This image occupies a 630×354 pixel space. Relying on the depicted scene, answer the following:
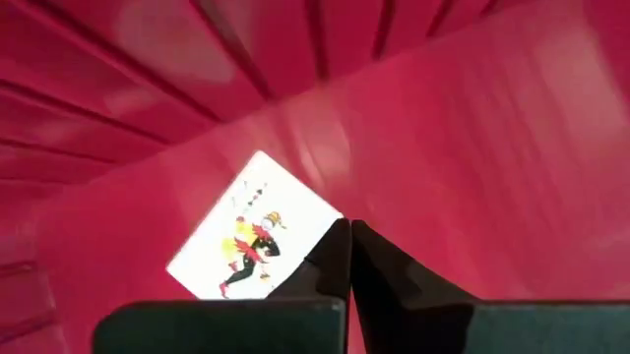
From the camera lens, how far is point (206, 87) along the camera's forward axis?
135 millimetres

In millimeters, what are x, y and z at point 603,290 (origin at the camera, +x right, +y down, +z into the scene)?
(152, 61, 170)

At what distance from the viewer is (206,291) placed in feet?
0.598

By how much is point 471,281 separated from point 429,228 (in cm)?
3.7

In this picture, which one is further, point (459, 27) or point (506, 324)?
point (459, 27)

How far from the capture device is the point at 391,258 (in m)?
0.076

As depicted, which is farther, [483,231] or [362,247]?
[483,231]

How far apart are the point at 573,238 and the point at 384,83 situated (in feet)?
0.446

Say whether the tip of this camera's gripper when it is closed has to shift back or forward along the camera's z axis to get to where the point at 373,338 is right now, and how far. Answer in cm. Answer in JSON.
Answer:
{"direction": "back", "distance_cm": 3.3}

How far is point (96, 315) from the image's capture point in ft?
0.610

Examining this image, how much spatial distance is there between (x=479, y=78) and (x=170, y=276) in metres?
0.214

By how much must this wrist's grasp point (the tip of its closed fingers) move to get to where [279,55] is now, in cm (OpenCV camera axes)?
(-2.8, -7.0, 2.6)

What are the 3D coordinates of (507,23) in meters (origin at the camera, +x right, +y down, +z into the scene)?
(0.110, -0.091, 0.186)

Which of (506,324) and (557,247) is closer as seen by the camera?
(506,324)

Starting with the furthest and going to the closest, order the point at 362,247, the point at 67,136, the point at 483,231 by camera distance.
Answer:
the point at 483,231, the point at 67,136, the point at 362,247

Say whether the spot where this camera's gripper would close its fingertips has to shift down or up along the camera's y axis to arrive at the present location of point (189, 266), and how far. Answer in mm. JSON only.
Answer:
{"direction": "down", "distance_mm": 33}

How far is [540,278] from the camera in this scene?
6.84 inches

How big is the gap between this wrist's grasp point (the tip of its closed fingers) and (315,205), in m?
0.076

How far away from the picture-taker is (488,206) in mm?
181

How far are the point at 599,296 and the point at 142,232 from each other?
10.20 inches

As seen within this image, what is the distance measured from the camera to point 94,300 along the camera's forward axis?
18.7 centimetres

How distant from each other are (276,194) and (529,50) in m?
0.169

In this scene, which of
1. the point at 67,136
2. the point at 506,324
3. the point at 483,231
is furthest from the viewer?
the point at 483,231

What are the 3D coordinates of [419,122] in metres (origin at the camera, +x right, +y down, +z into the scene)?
(0.058, -0.032, 0.186)

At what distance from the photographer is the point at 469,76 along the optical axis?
0.185 metres

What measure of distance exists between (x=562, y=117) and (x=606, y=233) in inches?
2.67

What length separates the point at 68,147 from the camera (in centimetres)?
14.1
